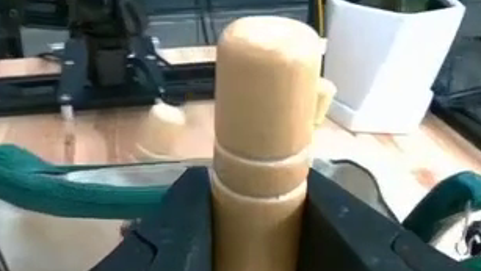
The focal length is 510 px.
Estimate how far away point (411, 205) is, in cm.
43.7
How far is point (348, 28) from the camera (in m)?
0.51
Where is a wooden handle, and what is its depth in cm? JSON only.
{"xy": [270, 44], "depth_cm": 8.0}
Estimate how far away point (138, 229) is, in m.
0.07
